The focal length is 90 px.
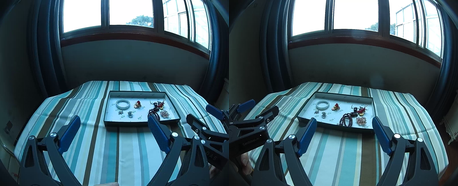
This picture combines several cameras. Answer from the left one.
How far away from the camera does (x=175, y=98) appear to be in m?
0.455

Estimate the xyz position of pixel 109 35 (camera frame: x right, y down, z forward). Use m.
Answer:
(-0.044, -0.517, 0.671)

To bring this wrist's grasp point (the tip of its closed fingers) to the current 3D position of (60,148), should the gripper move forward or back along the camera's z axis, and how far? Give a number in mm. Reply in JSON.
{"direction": "back", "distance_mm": 76}

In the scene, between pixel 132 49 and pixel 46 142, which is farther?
pixel 132 49

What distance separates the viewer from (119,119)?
35.6 centimetres

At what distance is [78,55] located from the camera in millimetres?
783

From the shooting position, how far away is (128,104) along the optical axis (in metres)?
0.414

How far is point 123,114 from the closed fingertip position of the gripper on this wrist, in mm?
258

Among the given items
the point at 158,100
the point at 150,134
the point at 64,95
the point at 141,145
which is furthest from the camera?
the point at 64,95

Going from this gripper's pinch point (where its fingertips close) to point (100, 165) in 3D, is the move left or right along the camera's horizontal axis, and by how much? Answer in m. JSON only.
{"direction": "left", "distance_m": 0.042}

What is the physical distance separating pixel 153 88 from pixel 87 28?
2.801 feet

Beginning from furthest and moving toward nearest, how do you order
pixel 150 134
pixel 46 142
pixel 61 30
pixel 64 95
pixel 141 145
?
1. pixel 61 30
2. pixel 64 95
3. pixel 150 134
4. pixel 141 145
5. pixel 46 142

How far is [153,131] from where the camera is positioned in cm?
9.0

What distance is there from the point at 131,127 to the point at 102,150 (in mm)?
141

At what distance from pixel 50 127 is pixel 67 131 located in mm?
348

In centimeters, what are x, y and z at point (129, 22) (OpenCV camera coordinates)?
(16.5, -74.6, 70.8)

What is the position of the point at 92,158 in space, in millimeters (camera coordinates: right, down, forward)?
(-68, 209, 214)

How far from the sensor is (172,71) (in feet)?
2.694

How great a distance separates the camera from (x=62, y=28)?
67.9 centimetres

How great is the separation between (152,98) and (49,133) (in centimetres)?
54.9

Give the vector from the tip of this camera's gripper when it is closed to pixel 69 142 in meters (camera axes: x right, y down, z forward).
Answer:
(-0.047, 0.017, -0.058)

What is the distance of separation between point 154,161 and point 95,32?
1024 millimetres

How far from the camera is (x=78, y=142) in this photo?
0.859 ft

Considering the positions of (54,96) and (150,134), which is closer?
(150,134)

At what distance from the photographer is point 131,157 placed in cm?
22.0

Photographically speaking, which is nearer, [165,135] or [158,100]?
[165,135]

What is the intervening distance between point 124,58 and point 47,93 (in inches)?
32.95
